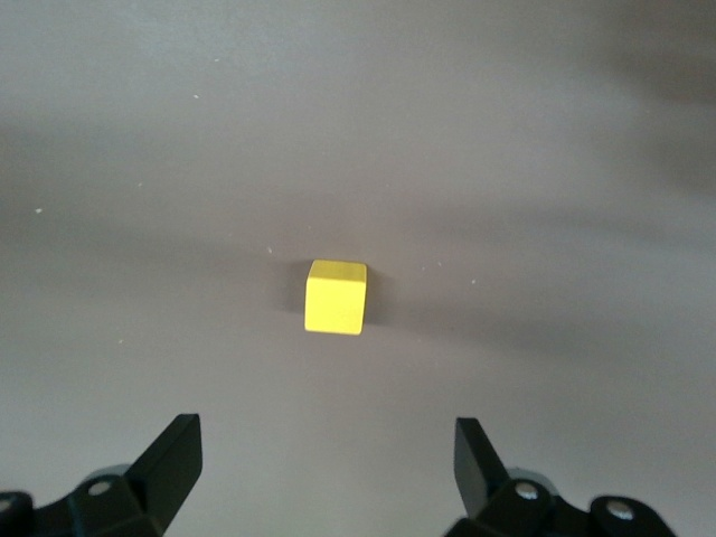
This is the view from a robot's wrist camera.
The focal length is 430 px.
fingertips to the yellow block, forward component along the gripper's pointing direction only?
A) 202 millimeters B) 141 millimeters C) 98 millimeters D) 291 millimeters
A
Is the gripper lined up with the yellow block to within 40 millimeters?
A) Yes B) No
A
